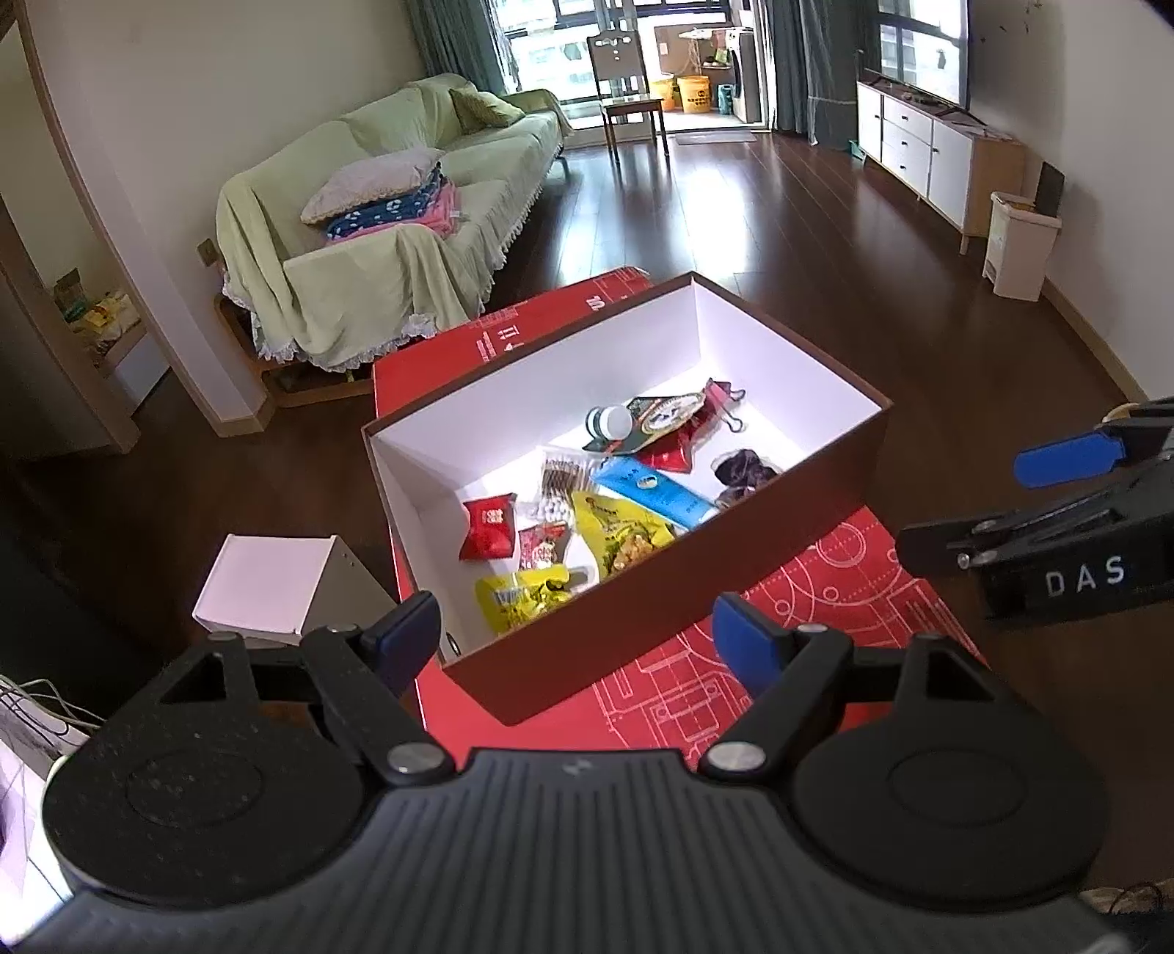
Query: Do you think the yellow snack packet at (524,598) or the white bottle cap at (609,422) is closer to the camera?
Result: yellow snack packet
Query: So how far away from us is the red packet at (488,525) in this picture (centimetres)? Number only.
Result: 47
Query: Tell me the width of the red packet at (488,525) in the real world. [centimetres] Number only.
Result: 4
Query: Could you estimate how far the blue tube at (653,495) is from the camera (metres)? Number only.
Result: 0.45
